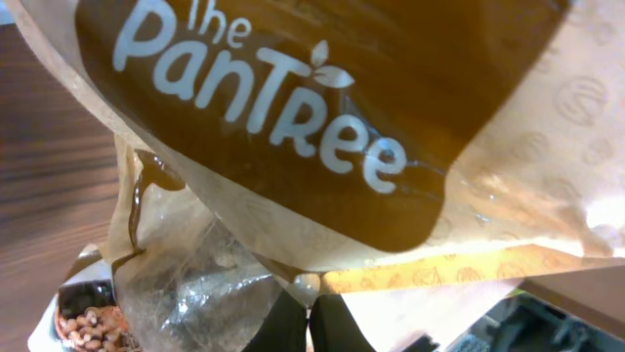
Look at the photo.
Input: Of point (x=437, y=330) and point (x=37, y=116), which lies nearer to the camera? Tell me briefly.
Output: Point (x=37, y=116), by the look of it.
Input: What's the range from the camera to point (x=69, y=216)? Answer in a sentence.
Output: I'd estimate 0.170 metres.
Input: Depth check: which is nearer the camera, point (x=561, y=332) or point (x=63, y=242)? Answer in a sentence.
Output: The closer one is point (x=63, y=242).
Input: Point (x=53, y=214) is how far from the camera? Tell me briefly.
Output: About 0.165 metres.
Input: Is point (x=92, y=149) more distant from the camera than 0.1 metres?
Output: Yes
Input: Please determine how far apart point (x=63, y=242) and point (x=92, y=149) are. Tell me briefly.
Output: Best guess: 0.054 metres.
